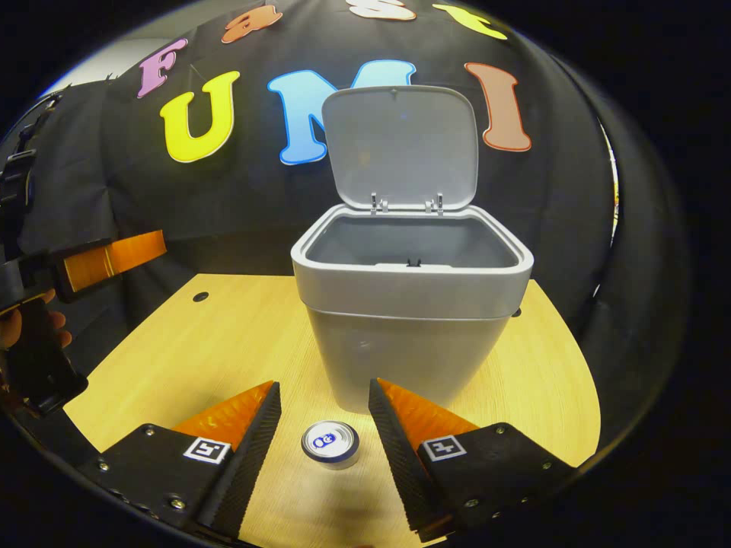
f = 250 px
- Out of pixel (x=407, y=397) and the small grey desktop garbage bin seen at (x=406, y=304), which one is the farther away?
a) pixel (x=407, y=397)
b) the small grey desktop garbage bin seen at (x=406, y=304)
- b
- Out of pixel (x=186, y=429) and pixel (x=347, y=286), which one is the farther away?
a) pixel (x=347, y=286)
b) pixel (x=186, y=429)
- a
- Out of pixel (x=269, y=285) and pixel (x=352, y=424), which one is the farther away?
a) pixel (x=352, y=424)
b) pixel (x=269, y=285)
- b
